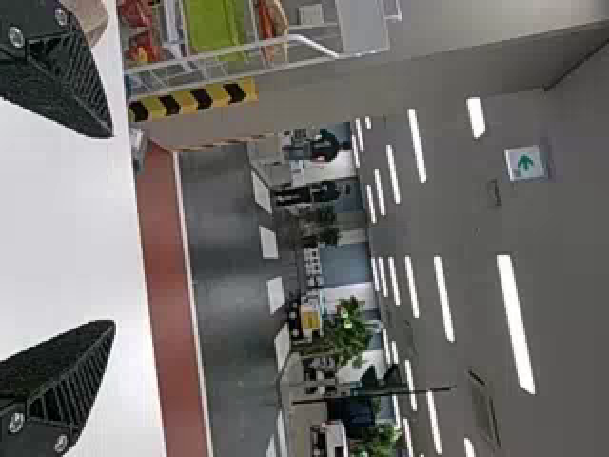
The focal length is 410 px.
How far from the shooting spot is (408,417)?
10.506 metres

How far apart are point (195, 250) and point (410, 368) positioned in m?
7.380

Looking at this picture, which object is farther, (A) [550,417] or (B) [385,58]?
(A) [550,417]

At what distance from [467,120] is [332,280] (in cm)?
600.3

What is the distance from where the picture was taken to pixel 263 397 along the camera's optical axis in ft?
16.863

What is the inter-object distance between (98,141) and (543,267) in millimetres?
3607

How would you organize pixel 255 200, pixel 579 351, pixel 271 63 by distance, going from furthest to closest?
pixel 255 200, pixel 579 351, pixel 271 63

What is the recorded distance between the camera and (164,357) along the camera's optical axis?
250.3cm

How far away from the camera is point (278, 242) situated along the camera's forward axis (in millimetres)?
9111

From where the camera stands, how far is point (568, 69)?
262.7 centimetres

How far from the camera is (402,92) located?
2.619 m

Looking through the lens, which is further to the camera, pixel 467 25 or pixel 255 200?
pixel 255 200

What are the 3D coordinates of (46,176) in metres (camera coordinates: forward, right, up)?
(0.397, -0.261, 0.053)

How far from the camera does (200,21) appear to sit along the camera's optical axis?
159.5 cm

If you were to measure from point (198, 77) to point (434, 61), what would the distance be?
1283mm

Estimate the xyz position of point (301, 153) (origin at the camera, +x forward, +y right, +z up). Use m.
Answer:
(8.071, -0.075, 1.465)

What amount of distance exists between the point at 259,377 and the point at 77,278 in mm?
5078

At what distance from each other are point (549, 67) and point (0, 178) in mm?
2966

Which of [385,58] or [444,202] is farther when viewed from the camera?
[444,202]

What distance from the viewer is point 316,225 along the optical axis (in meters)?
9.966

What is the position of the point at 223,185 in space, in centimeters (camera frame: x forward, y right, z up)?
(478.8, -95.6, 50.2)

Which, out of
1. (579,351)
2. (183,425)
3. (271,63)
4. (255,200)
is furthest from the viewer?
(255,200)

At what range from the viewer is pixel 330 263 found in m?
9.884
